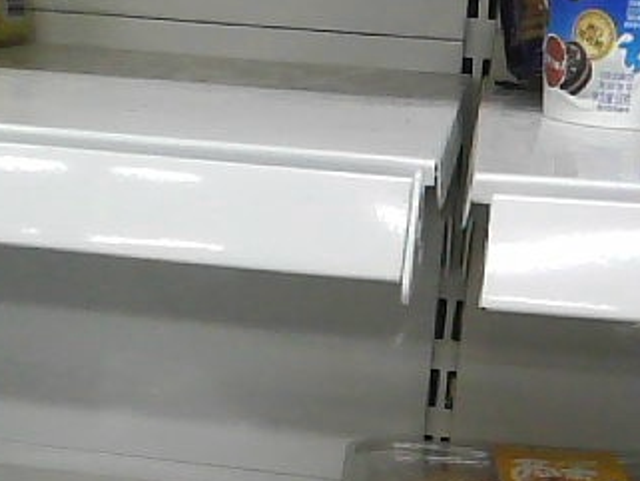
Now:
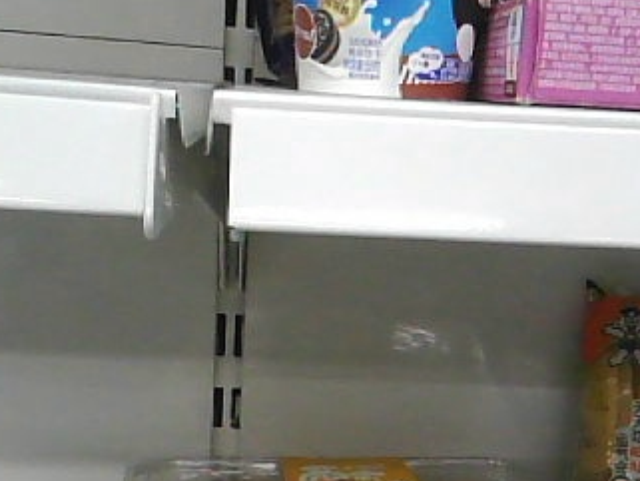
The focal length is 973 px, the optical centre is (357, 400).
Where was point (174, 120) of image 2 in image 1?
[432, 187]
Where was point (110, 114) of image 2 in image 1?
[376, 184]
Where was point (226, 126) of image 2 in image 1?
[484, 206]
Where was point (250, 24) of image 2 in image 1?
[492, 15]
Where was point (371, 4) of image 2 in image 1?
[627, 39]
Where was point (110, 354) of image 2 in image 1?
[337, 333]
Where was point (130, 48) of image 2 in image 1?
[374, 42]
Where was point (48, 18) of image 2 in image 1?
[299, 15]
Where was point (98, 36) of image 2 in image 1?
[344, 31]
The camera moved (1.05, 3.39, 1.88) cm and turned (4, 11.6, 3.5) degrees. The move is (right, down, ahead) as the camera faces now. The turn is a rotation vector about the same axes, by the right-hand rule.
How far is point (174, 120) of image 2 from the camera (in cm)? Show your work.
Same point in image 1: (432, 187)
Lens distortion: small
With the camera's turn undone = (432, 187) rotated by (-4, -11.6, -3.5) degrees = (224, 258)
Shift in y = 258 - 120 = 138 px
Pixels from centre = 258 - 400 = -142 px
Depth = (focal length * move down - pixels from centre * move ahead) / shift = (973 * 3.39 - (-142) * 1.88) / 138 = (3298.47 - (-266.96)) / 138 = 3565.43 / 138 = 25.8 cm
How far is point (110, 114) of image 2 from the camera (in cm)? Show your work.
Same point in image 1: (376, 184)
Lens distortion: small
With the camera's turn undone = (376, 184) rotated by (-4, -11.6, -3.5) degrees = (167, 257)
Shift in y = 257 - 114 = 143 px
Pixels from centre = 257 - 400 = -143 px
Depth = (focal length * move down - pixels from centre * move ahead) / shift = (973 * 3.39 - (-143) * 1.88) / 143 = (3298.47 - (-268.84)) / 143 = 3567.31 / 143 = 24.9 cm
